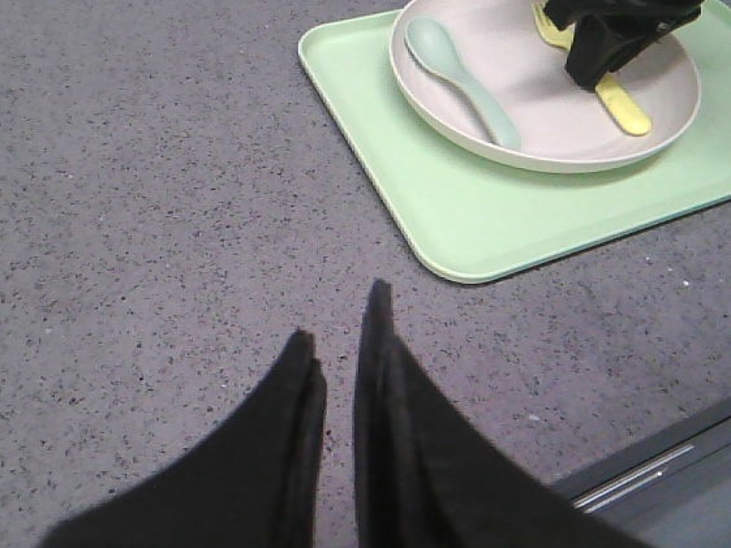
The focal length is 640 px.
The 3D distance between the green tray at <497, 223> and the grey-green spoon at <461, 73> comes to 13.6 cm.
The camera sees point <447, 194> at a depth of 41.6 cm.
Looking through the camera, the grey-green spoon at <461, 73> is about 47.2 cm away.
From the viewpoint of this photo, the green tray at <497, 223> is 40.5 cm away.
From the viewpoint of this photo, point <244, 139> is 43.9 cm away.
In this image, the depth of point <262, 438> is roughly 8.1 cm.
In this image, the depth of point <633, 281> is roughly 38.5 cm.
